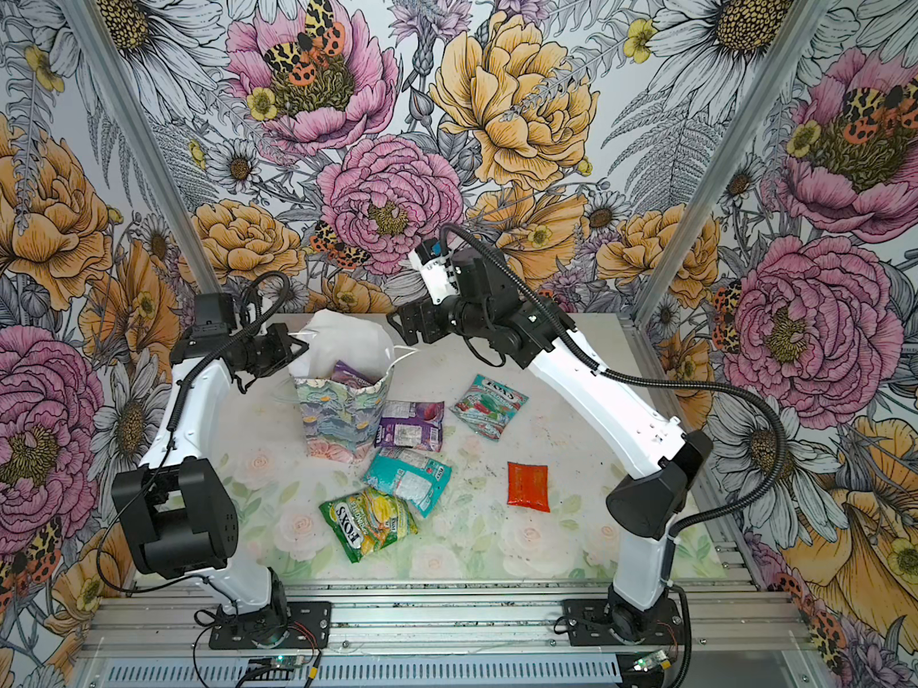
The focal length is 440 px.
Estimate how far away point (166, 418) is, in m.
0.510
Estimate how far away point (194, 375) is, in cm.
55.2
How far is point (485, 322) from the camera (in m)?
0.545
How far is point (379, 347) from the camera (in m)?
0.919
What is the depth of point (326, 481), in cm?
92.6
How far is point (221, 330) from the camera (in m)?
0.665
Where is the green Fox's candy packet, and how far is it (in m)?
(372, 515), 0.845 m
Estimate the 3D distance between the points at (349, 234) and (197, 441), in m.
0.711
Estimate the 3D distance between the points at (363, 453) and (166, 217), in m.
0.695
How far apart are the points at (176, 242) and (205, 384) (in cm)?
64.0
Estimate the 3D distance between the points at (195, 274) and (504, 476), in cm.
90.4
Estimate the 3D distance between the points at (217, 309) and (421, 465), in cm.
50.3
